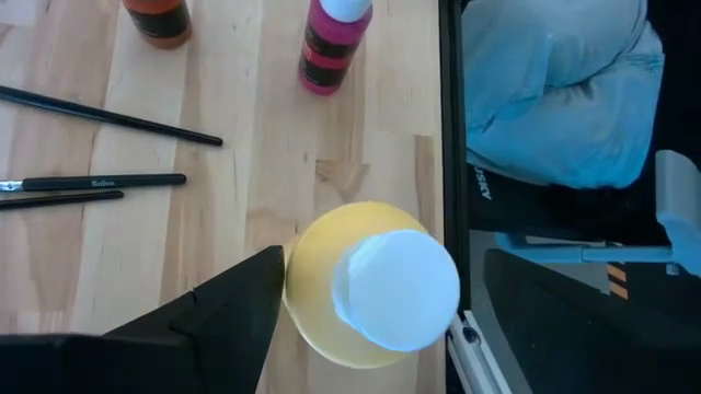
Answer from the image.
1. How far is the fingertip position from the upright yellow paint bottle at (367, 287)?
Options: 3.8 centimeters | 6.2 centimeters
3.8 centimeters
